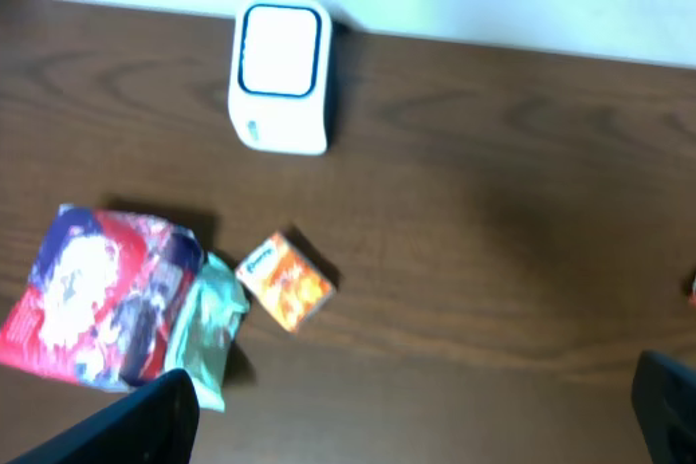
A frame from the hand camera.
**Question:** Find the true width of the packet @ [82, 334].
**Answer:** About 11.7 centimeters, judging by the image.

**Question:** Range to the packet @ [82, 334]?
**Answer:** Roughly 32.4 centimeters from the viewpoint.

